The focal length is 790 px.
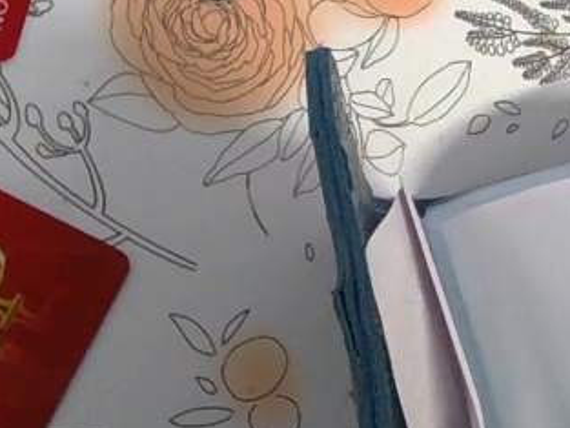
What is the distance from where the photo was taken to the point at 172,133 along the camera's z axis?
147 millimetres

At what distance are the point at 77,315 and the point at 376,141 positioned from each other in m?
0.066

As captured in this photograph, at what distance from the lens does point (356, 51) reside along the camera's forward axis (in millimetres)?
160

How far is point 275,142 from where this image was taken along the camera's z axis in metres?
0.153

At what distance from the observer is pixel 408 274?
0.143 m

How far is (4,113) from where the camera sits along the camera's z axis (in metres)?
0.139

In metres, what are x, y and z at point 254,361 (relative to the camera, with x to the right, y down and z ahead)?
(-0.005, 0.027, 0.147)

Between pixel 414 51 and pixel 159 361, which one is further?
pixel 414 51

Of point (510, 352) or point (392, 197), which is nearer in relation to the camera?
point (510, 352)

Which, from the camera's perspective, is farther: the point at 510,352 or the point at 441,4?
the point at 441,4

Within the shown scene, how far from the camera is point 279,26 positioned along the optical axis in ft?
0.510

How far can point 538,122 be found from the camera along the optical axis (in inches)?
6.76

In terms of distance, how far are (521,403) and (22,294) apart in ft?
0.281

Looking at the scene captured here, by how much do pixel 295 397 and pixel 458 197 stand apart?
0.163 ft

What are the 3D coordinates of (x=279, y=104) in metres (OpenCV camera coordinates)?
(-0.001, -0.021, 0.154)

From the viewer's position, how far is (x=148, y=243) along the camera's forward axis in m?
0.143

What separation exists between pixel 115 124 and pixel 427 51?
0.218ft

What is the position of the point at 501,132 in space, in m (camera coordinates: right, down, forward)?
(0.048, -0.018, 0.168)

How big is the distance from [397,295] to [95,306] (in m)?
0.052

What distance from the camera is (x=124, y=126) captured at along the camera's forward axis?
14.5 centimetres
